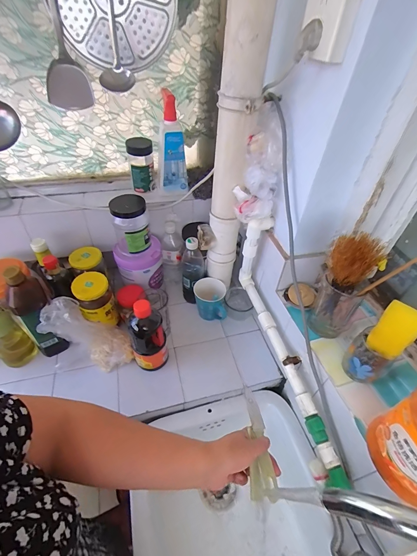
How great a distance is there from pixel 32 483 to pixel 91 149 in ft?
2.307

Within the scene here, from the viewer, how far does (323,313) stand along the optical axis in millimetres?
562

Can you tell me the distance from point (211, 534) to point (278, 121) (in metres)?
0.927

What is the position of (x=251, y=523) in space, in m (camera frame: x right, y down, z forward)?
(0.101, 0.584, 0.658)

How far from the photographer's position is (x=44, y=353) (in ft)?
2.320

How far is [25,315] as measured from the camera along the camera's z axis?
0.586 meters

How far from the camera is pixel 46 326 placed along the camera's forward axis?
1.927 feet

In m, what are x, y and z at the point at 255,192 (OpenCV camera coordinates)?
(0.101, -0.185, 0.598)

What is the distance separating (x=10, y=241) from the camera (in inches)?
29.15

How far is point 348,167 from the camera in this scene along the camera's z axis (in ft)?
1.600

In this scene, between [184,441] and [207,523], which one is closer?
[184,441]

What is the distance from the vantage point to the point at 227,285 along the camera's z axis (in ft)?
2.722

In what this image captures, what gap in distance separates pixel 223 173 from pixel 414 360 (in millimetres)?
524

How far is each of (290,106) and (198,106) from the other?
0.281m

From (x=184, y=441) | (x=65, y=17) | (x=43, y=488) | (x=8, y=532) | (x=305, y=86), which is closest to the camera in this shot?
(x=8, y=532)

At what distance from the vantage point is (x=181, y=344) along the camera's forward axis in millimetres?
780

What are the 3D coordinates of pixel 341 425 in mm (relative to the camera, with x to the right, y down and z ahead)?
(249, 277, 520)

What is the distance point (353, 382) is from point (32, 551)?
0.508 meters

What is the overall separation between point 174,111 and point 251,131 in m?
0.220

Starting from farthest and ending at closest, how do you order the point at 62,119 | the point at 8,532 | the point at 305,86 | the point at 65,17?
the point at 62,119, the point at 65,17, the point at 305,86, the point at 8,532

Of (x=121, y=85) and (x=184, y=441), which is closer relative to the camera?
(x=184, y=441)

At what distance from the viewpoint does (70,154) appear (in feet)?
2.341

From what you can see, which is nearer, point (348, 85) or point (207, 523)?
point (348, 85)
